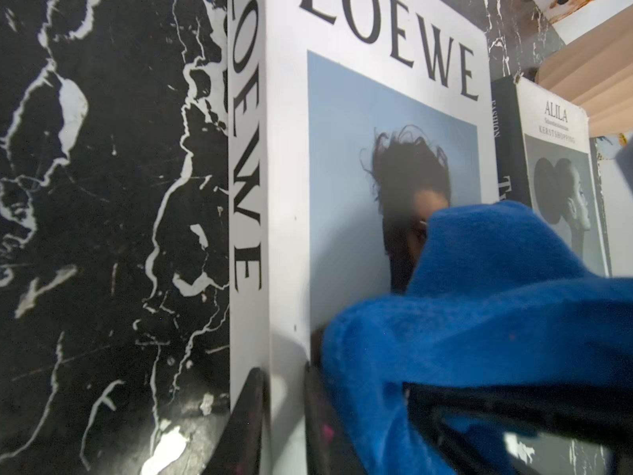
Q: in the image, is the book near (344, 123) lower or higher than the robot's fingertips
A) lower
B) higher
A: B)
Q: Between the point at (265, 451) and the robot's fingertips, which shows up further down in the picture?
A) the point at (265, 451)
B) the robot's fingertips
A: A)
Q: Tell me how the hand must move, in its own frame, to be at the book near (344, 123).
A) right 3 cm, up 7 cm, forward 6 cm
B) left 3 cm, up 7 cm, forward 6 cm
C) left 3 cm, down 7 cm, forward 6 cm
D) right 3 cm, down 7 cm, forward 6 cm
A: A)
